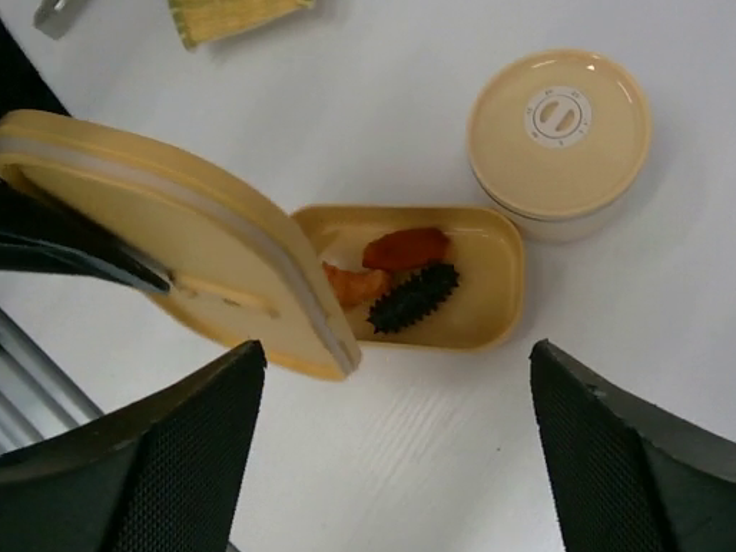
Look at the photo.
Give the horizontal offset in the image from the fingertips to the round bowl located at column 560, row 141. Probably 10.2 cm right.
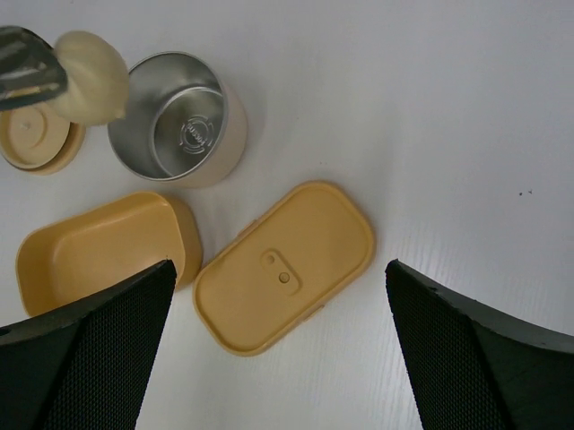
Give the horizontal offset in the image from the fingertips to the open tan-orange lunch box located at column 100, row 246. Probably 19.7 cm left.
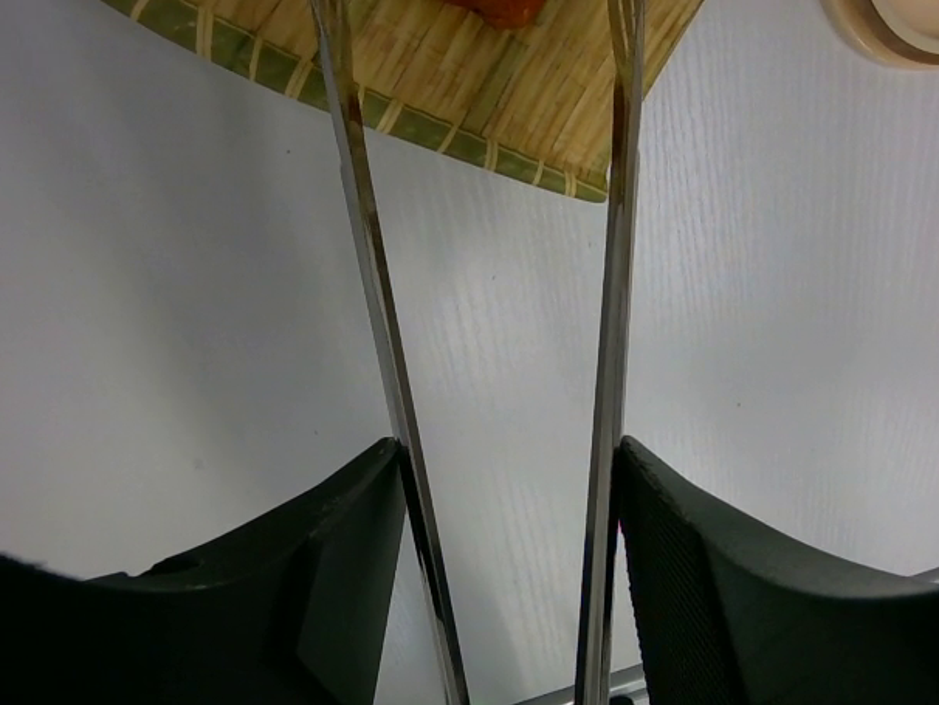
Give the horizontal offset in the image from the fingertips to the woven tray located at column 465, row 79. Probably 1.3 cm left.
